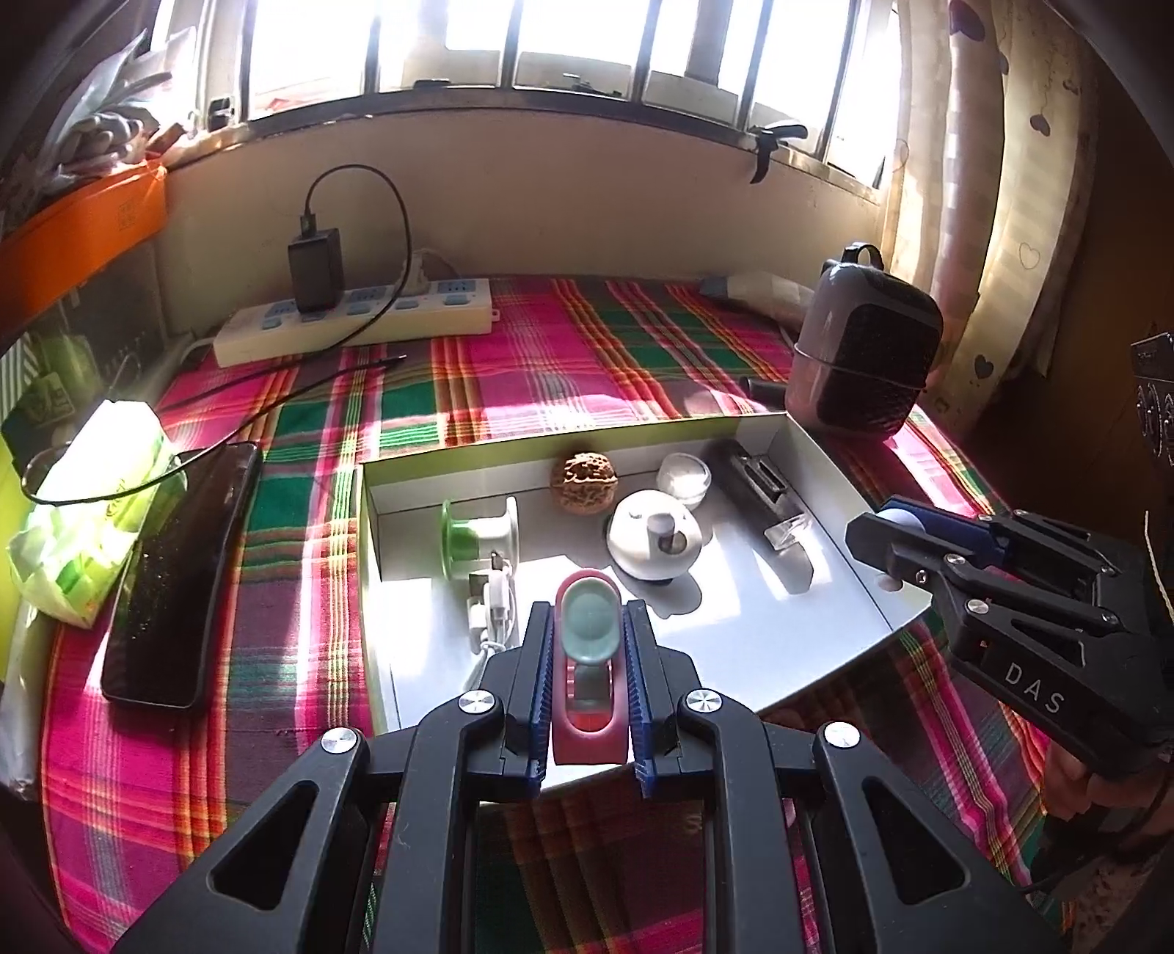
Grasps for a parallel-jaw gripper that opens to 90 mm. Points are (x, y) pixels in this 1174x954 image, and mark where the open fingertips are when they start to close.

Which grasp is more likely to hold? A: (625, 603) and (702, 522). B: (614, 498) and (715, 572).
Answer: A

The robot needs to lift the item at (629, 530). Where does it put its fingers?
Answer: [[572, 538], [723, 556]]

